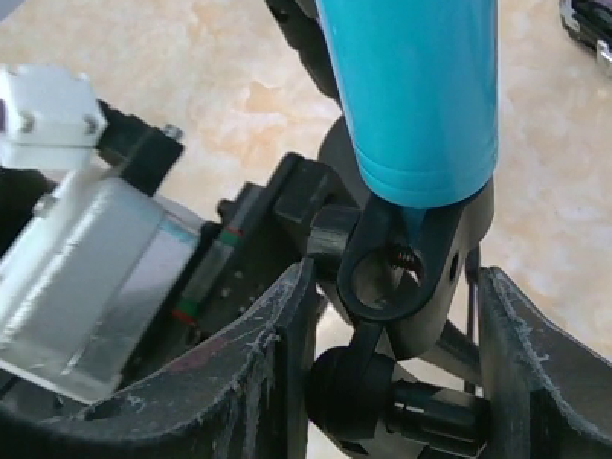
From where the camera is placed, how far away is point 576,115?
0.43 metres

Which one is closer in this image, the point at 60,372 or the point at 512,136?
the point at 60,372

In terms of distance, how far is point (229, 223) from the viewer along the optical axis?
207 millimetres

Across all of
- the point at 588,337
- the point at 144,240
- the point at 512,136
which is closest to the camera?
the point at 144,240

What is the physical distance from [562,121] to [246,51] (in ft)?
0.91

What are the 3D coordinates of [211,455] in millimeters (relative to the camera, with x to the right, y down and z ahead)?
(-9, 22, 68)

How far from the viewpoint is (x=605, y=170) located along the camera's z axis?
0.41m

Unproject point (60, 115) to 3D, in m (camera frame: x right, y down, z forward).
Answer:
(-0.051, -0.025, 0.150)

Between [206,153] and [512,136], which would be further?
[206,153]

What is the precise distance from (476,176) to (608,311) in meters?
0.29

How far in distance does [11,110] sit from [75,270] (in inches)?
1.43

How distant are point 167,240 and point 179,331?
0.125 feet

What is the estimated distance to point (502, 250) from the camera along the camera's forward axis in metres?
0.41

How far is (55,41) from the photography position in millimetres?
675

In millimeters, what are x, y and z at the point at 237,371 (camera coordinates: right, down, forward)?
(-8, 18, 90)

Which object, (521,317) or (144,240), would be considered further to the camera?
(144,240)

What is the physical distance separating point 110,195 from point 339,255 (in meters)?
0.05

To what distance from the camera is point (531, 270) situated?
0.40 meters

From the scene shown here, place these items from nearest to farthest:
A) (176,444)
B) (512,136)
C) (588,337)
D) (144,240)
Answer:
(176,444)
(144,240)
(588,337)
(512,136)

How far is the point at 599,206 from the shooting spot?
0.40 meters

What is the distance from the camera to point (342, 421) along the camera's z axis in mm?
124

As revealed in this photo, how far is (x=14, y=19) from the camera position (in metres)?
0.71
